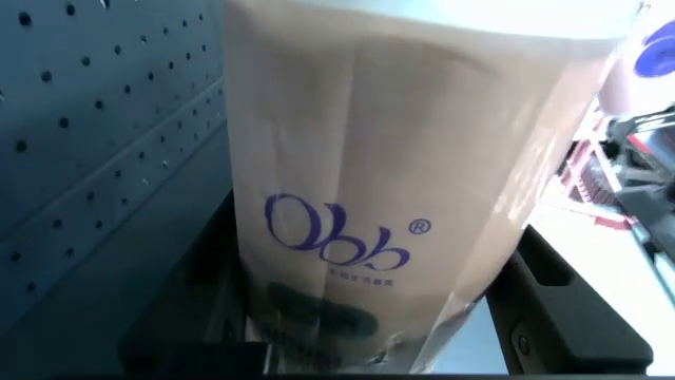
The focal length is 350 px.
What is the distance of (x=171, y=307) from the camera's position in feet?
0.24

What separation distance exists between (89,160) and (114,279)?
7.5 cm

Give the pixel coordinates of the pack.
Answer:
(369, 190)

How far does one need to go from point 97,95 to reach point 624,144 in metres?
2.00

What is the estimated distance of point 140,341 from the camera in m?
0.07

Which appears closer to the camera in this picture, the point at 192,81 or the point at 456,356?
the point at 456,356

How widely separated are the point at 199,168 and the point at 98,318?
15.2cm

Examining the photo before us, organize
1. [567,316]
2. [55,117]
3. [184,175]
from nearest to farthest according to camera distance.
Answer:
1. [567,316]
2. [55,117]
3. [184,175]

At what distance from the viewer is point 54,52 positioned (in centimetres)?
17.4

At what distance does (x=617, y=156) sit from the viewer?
1.57m

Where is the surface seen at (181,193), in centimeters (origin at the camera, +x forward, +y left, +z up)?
(28.1, 12.7, 0.2)

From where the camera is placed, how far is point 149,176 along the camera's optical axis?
262mm

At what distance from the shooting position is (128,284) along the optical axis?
216mm

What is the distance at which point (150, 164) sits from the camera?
263mm

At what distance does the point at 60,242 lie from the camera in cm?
19.5

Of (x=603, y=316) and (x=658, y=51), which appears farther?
(x=658, y=51)

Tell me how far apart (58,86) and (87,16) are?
0.04 m

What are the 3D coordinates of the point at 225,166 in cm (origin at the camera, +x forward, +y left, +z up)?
(33.1, 10.8, 2.8)
